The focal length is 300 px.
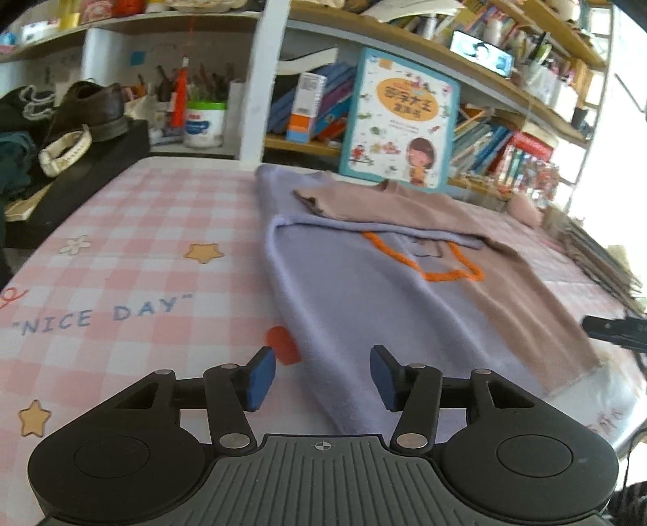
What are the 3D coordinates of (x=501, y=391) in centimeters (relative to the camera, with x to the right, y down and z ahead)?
(5.6, 3.5, 7.9)

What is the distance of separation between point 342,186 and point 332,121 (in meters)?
0.277

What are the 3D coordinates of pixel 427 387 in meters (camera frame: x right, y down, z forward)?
(0.031, 0.032, 0.083)

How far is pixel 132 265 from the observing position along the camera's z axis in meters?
0.223

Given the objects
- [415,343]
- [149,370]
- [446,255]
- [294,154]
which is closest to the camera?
[149,370]

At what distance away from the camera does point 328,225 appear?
0.328 m

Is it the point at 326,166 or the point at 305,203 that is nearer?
the point at 305,203

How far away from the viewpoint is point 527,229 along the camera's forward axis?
624 millimetres

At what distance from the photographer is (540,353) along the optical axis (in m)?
0.223

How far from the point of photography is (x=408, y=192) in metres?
0.512

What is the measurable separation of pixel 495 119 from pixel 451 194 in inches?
14.57

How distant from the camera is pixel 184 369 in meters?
0.161

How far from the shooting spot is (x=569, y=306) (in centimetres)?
34.6

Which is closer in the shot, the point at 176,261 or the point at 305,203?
the point at 176,261

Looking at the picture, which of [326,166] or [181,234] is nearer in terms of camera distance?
[181,234]

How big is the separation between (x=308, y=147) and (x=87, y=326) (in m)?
0.507

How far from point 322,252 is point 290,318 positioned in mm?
103

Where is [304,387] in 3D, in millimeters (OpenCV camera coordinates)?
(-12, 64, 171)

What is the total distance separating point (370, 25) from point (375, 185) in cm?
32.8

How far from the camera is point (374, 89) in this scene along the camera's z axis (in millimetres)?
513

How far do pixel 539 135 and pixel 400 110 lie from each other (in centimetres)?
50.0

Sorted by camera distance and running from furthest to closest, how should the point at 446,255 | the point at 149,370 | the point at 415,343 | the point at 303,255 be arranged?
the point at 446,255, the point at 303,255, the point at 415,343, the point at 149,370

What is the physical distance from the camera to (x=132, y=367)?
15.0 cm
